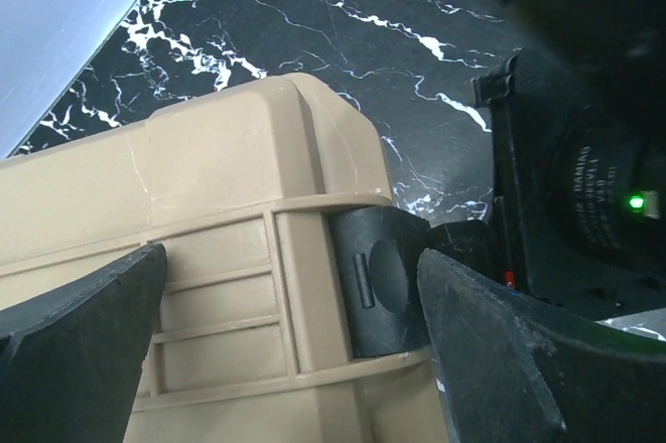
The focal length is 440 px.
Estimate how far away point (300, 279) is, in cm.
14.1
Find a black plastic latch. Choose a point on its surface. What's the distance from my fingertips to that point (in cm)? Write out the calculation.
Where the fingertips would meet: pixel (289, 257), depth ≈ 14.9 cm
Black plastic latch: pixel (380, 234), depth ≈ 14.9 cm
Forward = object depth - fingertip depth = 14.9 - 14.9 = 0.0 cm
Right of the fingertips ≈ 3.1 cm
Down from the fingertips ≈ -0.8 cm
Distance = √(forward² + right² + down²) = √(0.0² + 3.1² + (-0.8)²) = 3.2 cm
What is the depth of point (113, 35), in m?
0.473
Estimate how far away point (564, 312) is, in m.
0.091
